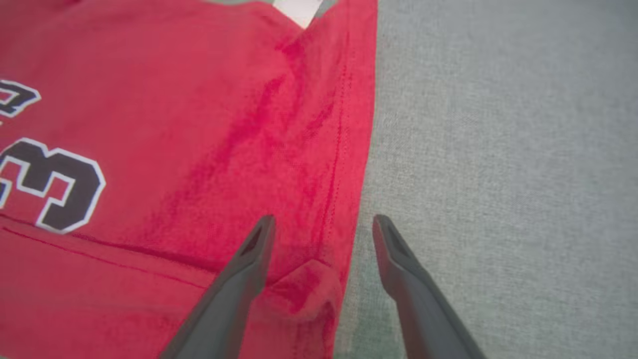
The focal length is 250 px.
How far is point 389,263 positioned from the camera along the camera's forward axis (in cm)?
8.4

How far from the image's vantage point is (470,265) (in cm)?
12.5

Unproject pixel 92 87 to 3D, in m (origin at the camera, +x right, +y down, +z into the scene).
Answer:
(-0.137, -0.068, 0.143)

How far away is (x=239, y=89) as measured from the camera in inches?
5.62

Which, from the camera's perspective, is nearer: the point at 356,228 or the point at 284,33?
the point at 356,228

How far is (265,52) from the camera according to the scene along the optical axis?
0.152m

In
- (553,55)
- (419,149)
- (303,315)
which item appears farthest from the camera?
(553,55)

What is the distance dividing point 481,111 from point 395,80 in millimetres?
57

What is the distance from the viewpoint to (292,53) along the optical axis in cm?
15.3

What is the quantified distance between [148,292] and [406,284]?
0.111 meters

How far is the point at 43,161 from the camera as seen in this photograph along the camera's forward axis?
131 millimetres

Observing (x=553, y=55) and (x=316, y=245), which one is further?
(x=553, y=55)

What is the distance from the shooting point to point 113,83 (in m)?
0.144

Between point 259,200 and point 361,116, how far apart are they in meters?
0.073

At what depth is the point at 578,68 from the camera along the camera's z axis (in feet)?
0.555

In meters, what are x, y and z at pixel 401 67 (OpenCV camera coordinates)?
(0.053, -0.086, 0.160)

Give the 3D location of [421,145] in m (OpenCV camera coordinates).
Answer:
(0.059, -0.031, 0.142)

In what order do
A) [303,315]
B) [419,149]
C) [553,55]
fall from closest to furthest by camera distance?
[303,315] < [419,149] < [553,55]

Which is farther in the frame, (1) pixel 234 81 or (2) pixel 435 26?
(2) pixel 435 26

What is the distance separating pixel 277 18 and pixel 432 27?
11.0 cm

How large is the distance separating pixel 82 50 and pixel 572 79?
33.3cm

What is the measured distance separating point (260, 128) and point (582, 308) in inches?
7.78

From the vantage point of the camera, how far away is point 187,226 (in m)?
0.124
